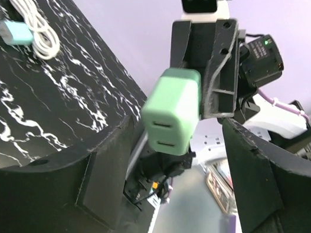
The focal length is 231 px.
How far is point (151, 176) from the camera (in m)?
0.56
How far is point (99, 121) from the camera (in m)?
0.55
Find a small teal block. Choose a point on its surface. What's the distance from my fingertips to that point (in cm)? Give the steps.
Where the fingertips would meet: at (178, 124), depth: about 14.9 cm
Small teal block: at (9, 32), depth: about 43.0 cm
Forward = object depth - fingertip depth = 43.0 - 14.9 = 28.1 cm
Right of the fingertips: about -32.4 cm
Down from the fingertips: about -13.7 cm
Total distance = sqrt(forward^2 + right^2 + down^2) = sqrt(28.1^2 + (-32.4)^2 + (-13.7)^2) = 45.0 cm
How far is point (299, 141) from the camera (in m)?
0.50
